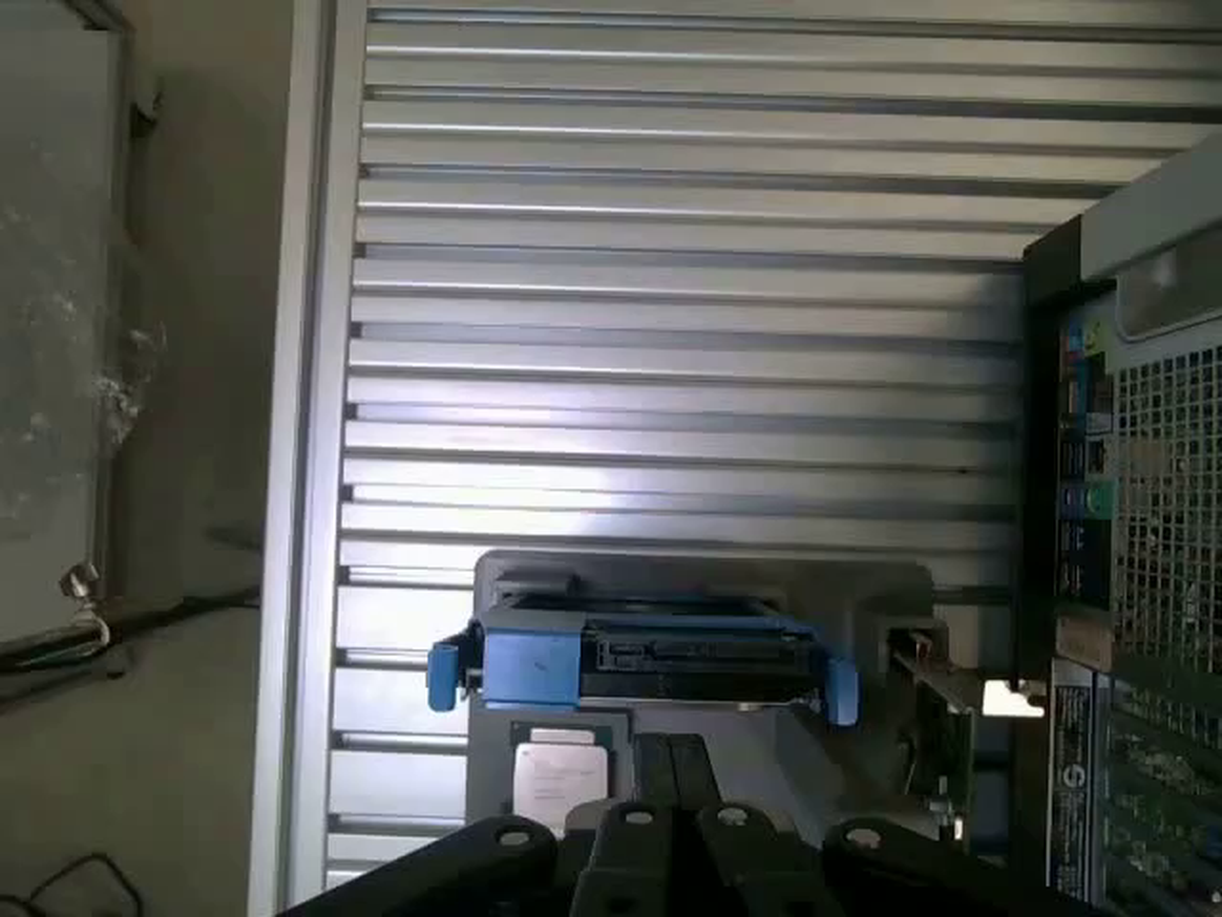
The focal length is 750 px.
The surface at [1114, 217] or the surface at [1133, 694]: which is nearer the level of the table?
the surface at [1133, 694]
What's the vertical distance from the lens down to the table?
about 36.1 cm
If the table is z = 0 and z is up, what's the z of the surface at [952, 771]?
about 7.1 cm
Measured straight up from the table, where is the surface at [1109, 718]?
about 3.8 cm
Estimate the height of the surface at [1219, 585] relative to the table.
about 10.4 cm
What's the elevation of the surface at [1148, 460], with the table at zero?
about 7.3 cm
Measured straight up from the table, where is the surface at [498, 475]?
about 0.0 cm
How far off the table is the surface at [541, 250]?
about 0.0 cm
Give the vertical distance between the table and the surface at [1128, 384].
about 6.3 cm
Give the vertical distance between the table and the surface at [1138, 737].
about 5.5 cm
